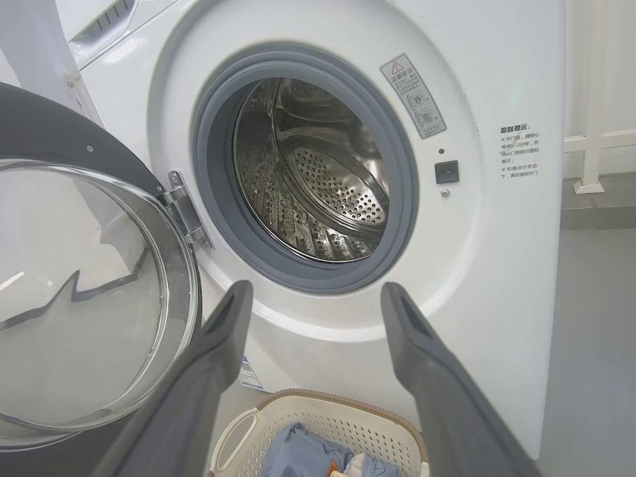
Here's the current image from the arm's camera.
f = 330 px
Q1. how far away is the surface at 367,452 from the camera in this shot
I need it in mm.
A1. 514

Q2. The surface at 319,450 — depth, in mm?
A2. 481

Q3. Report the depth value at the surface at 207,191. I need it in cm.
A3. 50.9

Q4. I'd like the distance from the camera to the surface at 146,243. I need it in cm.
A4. 48.7

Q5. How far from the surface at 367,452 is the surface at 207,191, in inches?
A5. 19.5

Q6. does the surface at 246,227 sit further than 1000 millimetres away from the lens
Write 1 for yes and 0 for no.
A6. 0

